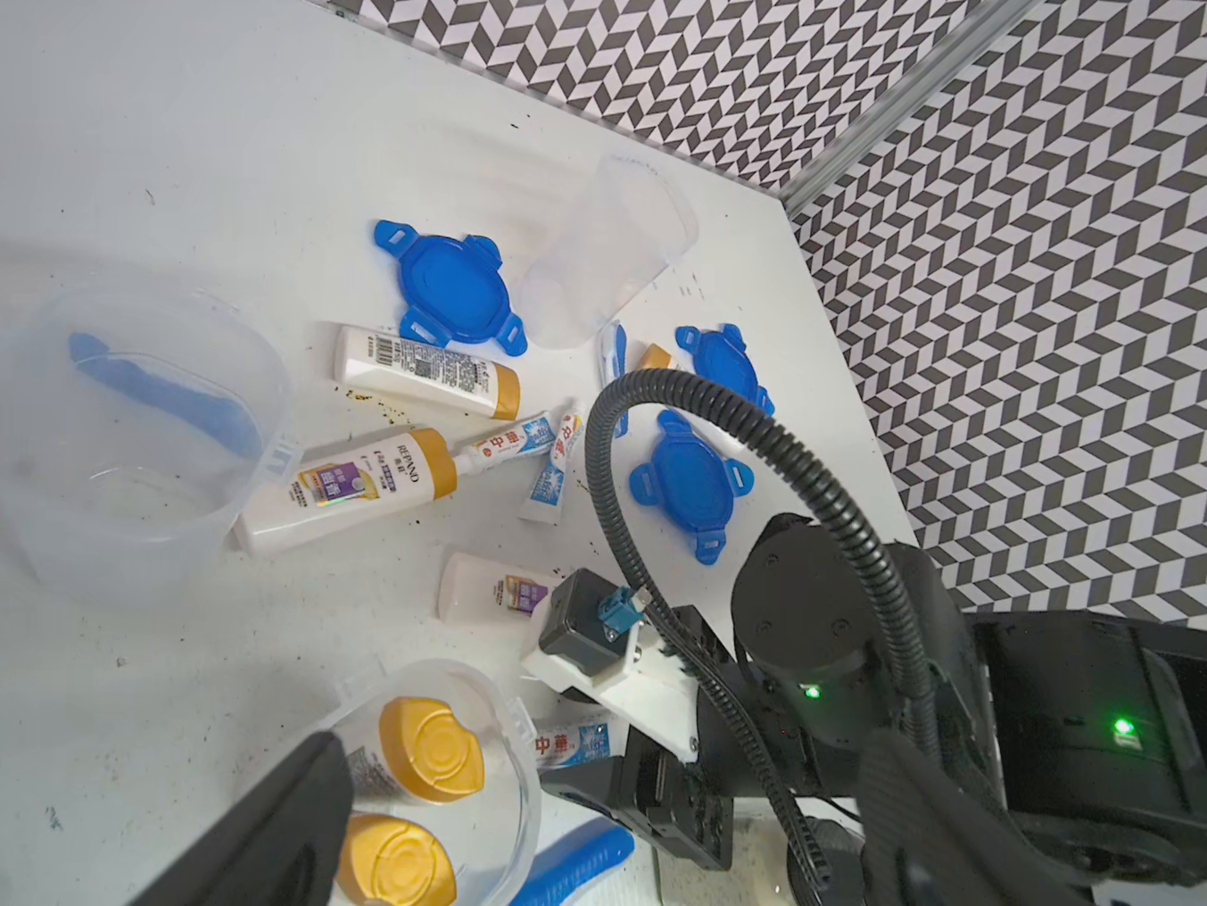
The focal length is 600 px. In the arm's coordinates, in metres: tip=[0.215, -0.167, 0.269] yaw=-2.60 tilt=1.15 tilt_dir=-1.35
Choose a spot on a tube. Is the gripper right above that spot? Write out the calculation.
Tube: at (389, 364)
Spot straight below the gripper: (254, 803)
Error right in the image ≈ 0.016 m
Error up in the image ≈ 0.218 m
Image right, in the arm's axes = (cos(yaw), sin(yaw)) = (cos(-2.60), sin(-2.60)) = (-0.857, -0.516)
Image up, in the arm's axes = (-sin(yaw), cos(yaw)) = (0.516, -0.857)
Move = error right × image right + error up × image up = 0.016 × (-0.857, -0.516) + 0.218 × (0.516, -0.857) = (0.099, -0.195) m
Goal = tip + move = (0.215, -0.167) + (0.099, -0.195) = (0.314, -0.362) m
Length of the move = √(0.099² + (-0.195)²) = 0.219 m
Lined up (within 0.02 m)? 0.219 ≥ 0.02, so no
